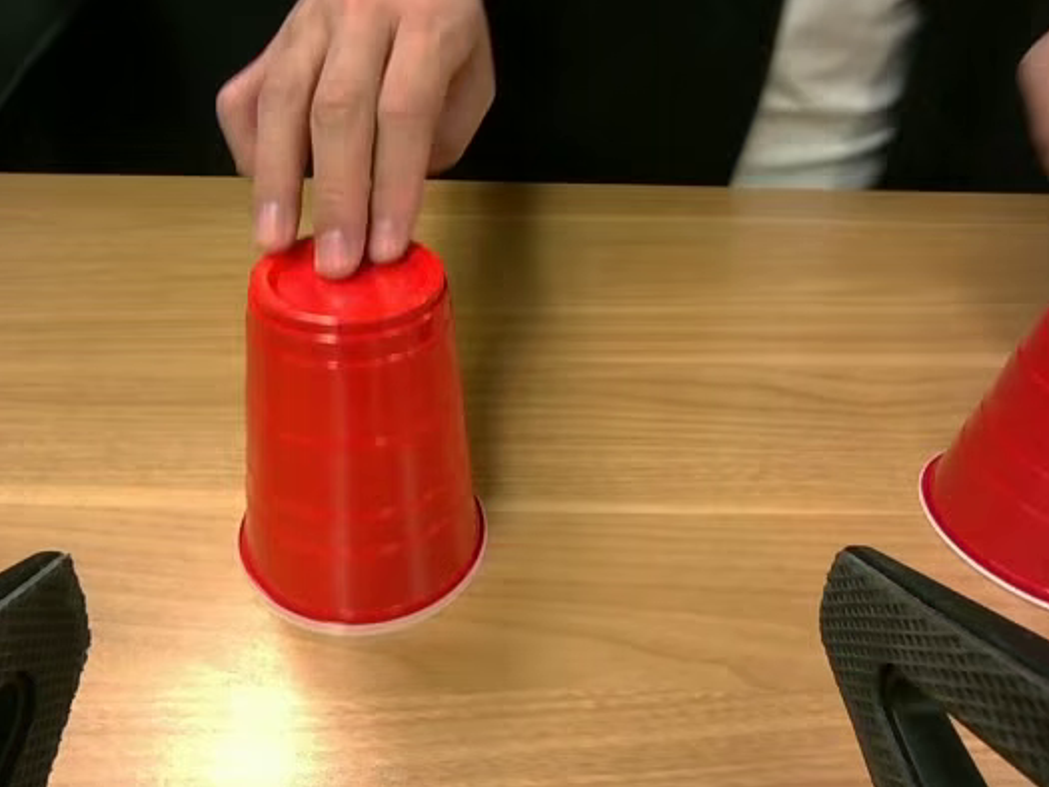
What's the actual width across the red cup at pixel (362, 530)? roughly 2.8 inches
Say the depth of the red cup at pixel (362, 530). That's 9.9 inches.
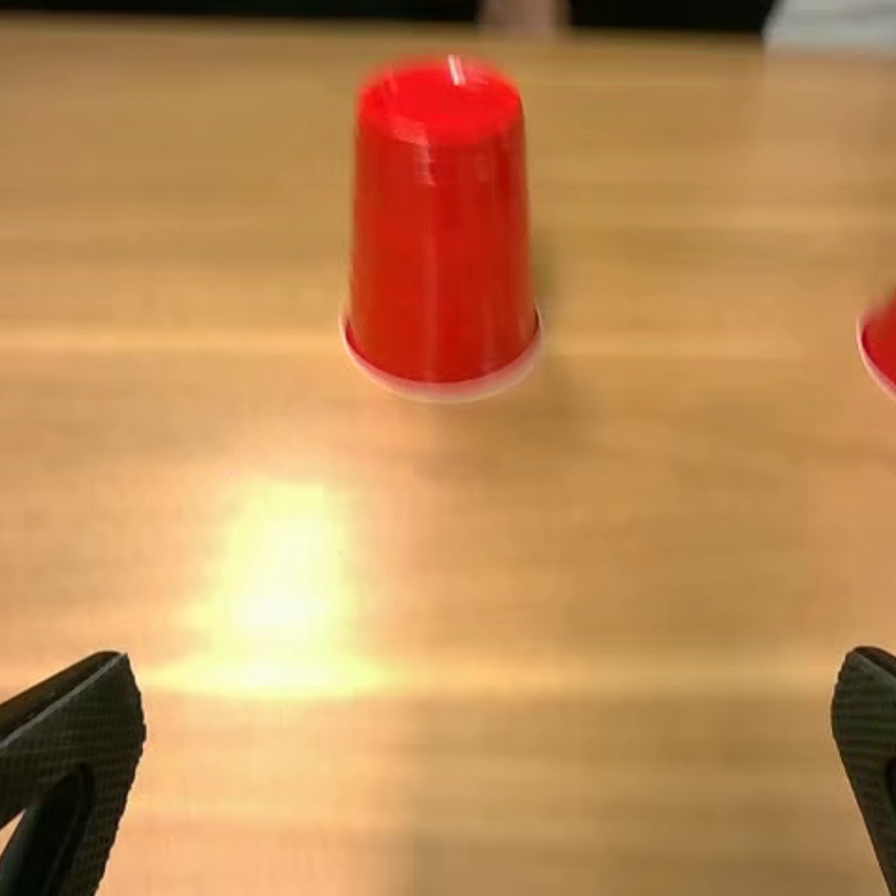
Say the depth of the red cup at pixel (442, 322). That's 12.1 inches.
